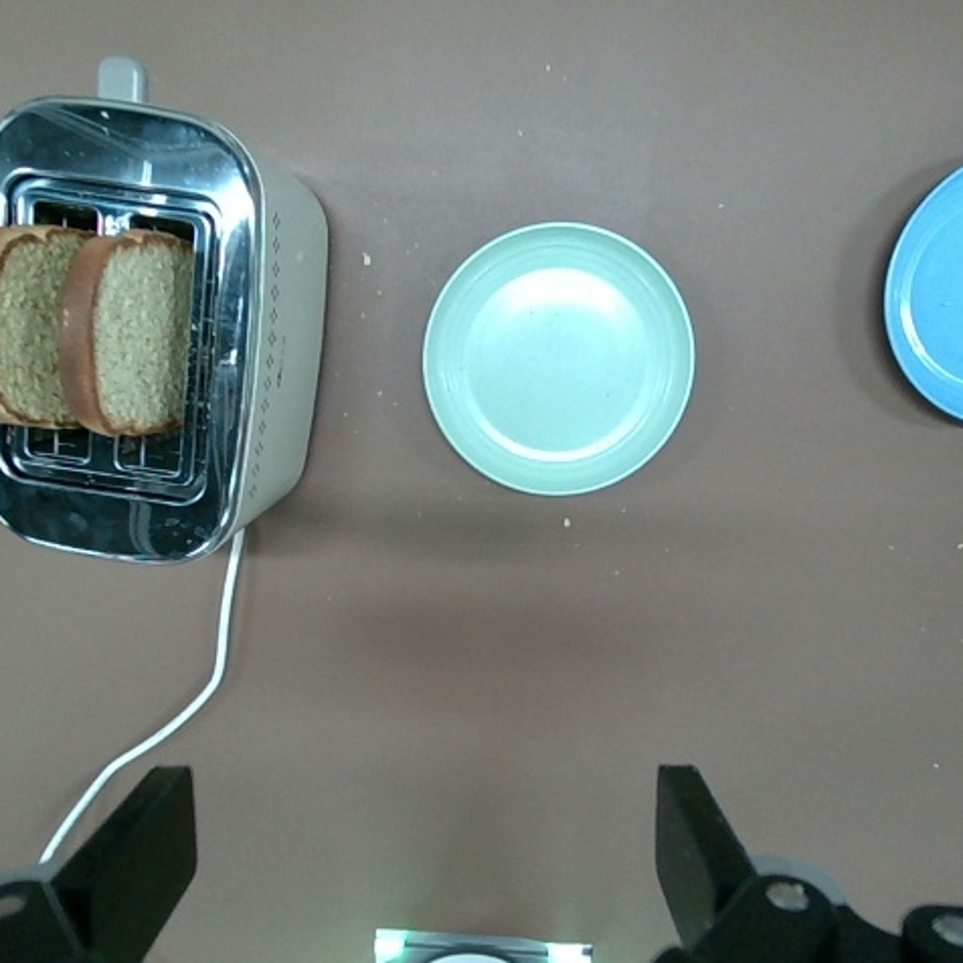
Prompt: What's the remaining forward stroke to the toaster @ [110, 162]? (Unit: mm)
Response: I'd say 260mm.

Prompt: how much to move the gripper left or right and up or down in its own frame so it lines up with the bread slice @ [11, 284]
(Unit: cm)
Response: The gripper should go 22.1cm to the left and 14.2cm up.

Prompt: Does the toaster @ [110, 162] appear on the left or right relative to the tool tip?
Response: Hmm, left.

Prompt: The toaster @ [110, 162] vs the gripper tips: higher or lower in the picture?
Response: In the picture, the toaster @ [110, 162] appears higher than the gripper tips.

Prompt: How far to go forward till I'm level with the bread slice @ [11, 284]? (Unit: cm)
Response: The bread slice @ [11, 284]: 23.3cm.

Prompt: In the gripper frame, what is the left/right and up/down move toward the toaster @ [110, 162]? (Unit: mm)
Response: To line the gripper up with the toaster @ [110, 162] in its own frame, it should move 182mm to the left and 209mm up.

